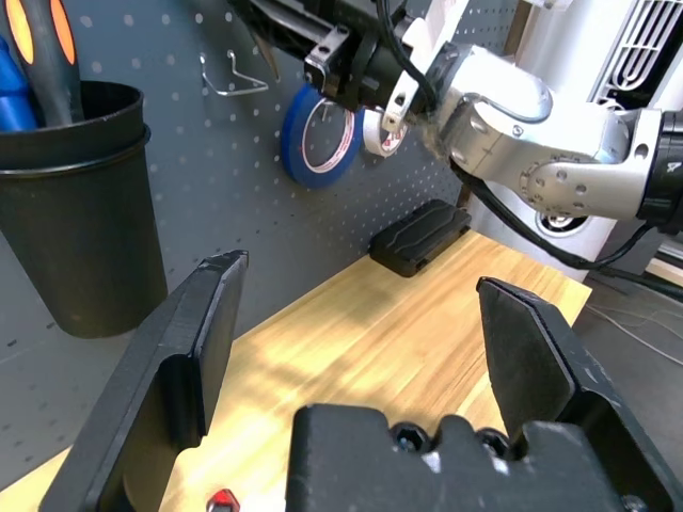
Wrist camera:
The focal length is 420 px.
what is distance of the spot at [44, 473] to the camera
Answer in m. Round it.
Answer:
0.35 m
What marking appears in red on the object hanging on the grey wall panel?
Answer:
A printed ring of red lettering
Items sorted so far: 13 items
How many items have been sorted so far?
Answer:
13 items
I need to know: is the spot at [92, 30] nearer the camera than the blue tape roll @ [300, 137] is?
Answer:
Yep
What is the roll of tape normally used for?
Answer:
Sticking, sealing or masking things
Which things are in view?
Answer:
A robot arm, black gripper fingers, a pegboard with a metal hook, rolls of tape, a black cup holding tools, a black object and a wooden tabletop are in view.
